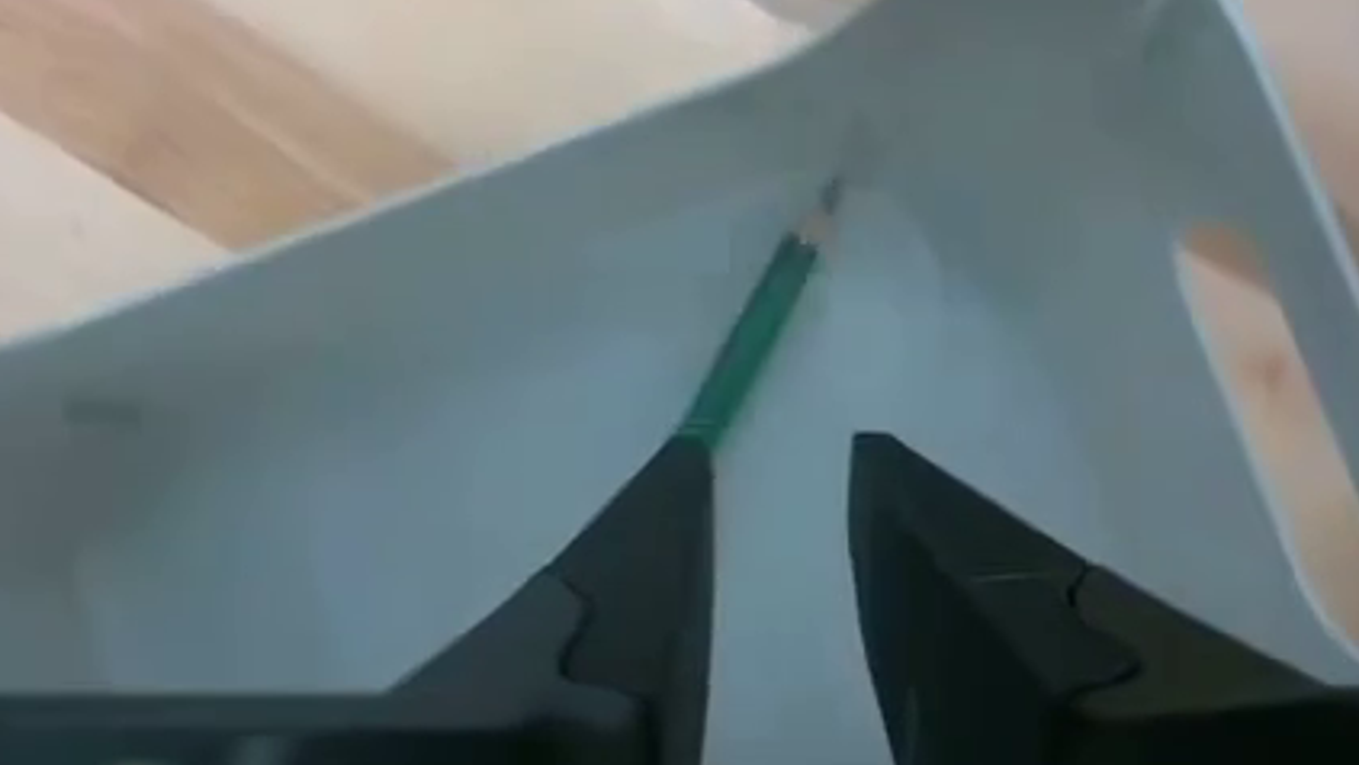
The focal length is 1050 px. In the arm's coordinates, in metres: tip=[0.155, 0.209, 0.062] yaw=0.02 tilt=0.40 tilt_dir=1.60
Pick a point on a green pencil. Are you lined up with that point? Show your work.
Green pencil: at (753, 335)
Where the gripper would land: (741, 409)
Error right in the picture ~ 0.002 m
Error up in the picture ~ 0.013 m
Picture right, in the arm's axes = (cos(yaw), sin(yaw)) = (cos(0.02), sin(0.02)) = (1.000, 0.020)
Picture up, in the arm's axes = (-sin(yaw), cos(yaw)) = (-0.020, 1.000)
Move = error right * picture right + error up * picture up = 0.002 * (1.000, 0.020) + 0.013 * (-0.020, 1.000) = (0.002, 0.013) m
Target = tip + move = (0.155, 0.209) + (0.002, 0.013) = (0.157, 0.222) m
Distance to move = sqrt(0.002**2 + 0.013**2) = 0.013 m
Lined up (within 0.02 m)? 0.013 < 0.02, so yes
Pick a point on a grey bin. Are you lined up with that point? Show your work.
Grey bin: at (293, 400)
Where the gripper would land: (741, 409)
Error right in the picture ~ -0.081 m
Error up in the picture ~ 0.001 m
Picture right, in the arm's axes = (cos(yaw), sin(yaw)) = (cos(0.02), sin(0.02)) = (1.000, 0.020)
Picture up, in the arm's axes = (-sin(yaw), cos(yaw)) = (-0.020, 1.000)
Move = error right * picture right + error up * picture up = -0.081 * (1.000, 0.020) + 0.001 * (-0.020, 1.000) = (-0.081, -0.001) m
Target = tip + move = (0.155, 0.209) + (-0.081, -0.001) = (0.074, 0.208) m
Distance to move = sqrt((-0.081)**2 + (-0.001)**2) = 0.081 m
Lined up (within 0.02 m)? 0.081 >= 0.02, so no
